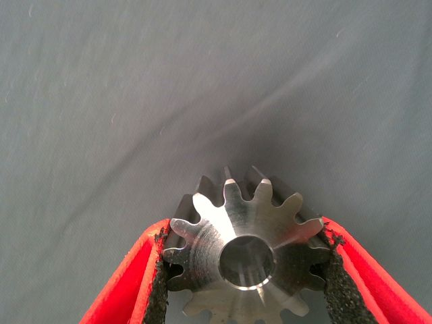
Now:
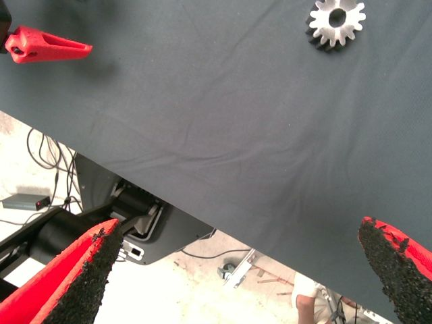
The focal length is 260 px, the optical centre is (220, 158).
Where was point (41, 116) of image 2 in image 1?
out of view
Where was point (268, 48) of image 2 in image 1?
[143, 225]
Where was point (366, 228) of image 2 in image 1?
on the gripper
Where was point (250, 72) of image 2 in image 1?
[108, 271]
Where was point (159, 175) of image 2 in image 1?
out of view
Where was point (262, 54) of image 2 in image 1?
[132, 237]
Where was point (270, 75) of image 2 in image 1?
hidden
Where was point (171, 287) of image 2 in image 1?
out of view
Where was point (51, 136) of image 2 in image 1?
out of view
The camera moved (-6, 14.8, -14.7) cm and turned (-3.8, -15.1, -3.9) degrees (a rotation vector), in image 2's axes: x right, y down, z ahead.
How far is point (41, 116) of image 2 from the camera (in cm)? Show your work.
Same point in image 1: out of view, so can't triangulate
Depth by eye ≈ 33.9 cm
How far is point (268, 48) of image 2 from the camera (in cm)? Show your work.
Same point in image 1: (143, 225)
Lens distortion: small
Corrected for the turn = (143, 225) rotated by (3.8, 15.1, 3.9) degrees = (211, 202)
Shift in y = 202 − 48 = 154 px
Pixels from centre = 202 − 158 = 44 px
Depth = (focal length × move down − pixels from centre × move ahead) / shift = (260 × 14.8 − 44 × (-14.7)) / 154 = (3848 − (-646.8)) / 154 = 4494.8 / 154 = 29.2 cm
